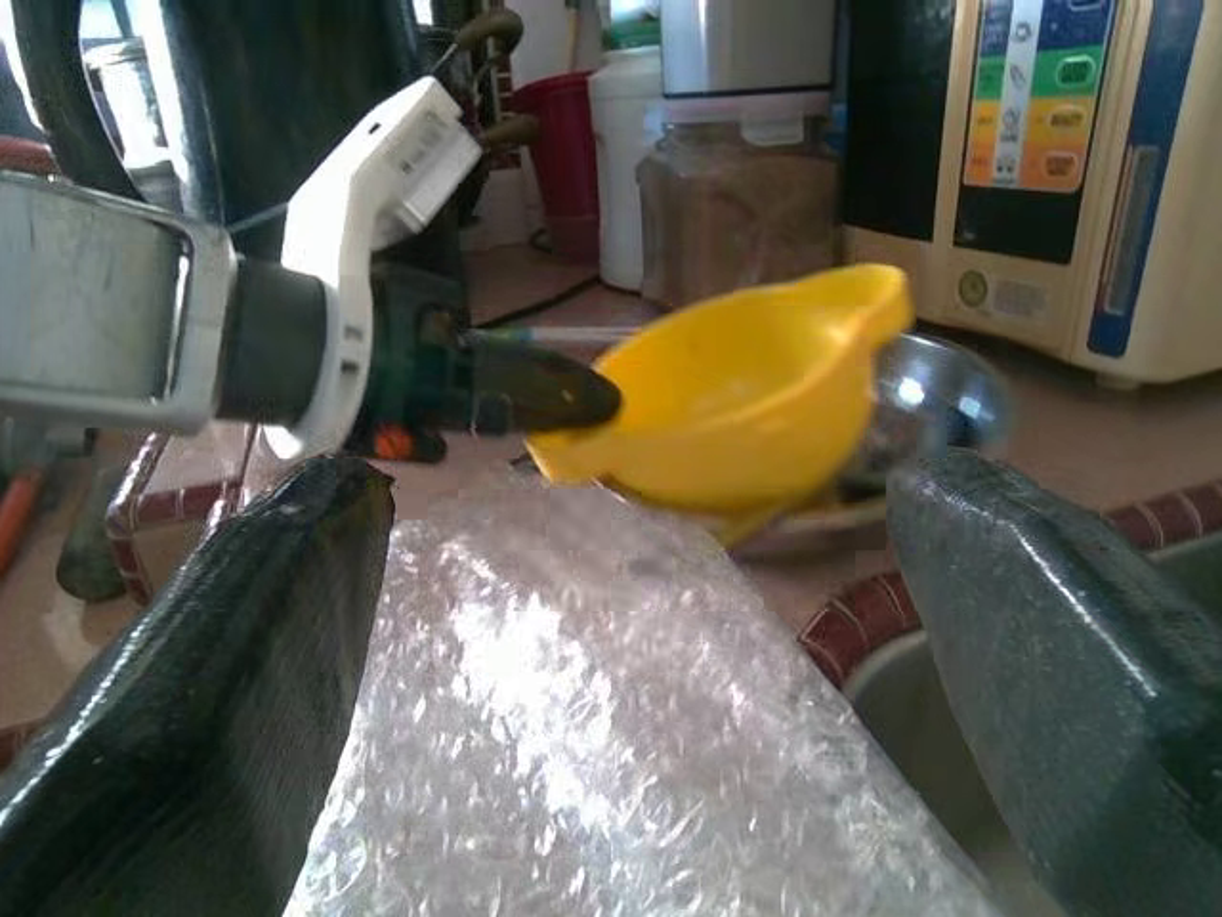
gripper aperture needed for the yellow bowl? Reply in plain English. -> I'd estimate 11.4 cm.
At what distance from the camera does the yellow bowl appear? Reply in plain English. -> It's about 23.7 cm away.
